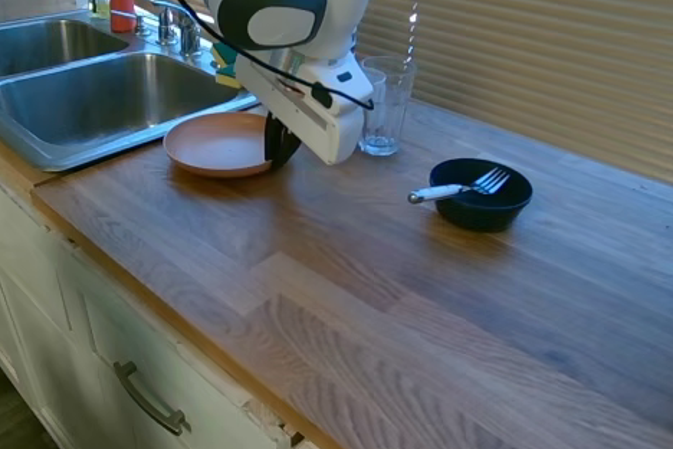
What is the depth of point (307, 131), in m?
0.68
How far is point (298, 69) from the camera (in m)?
0.62
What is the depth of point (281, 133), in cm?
74.7
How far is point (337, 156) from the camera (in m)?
0.66
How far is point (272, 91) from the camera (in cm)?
70.4
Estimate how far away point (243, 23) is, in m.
0.52
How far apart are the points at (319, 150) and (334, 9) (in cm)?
17.5
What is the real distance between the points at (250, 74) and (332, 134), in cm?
14.9
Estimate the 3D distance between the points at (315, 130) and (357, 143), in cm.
5.2
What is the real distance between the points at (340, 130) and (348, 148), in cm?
3.5
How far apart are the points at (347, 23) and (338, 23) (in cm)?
1.0
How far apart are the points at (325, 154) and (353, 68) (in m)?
0.10
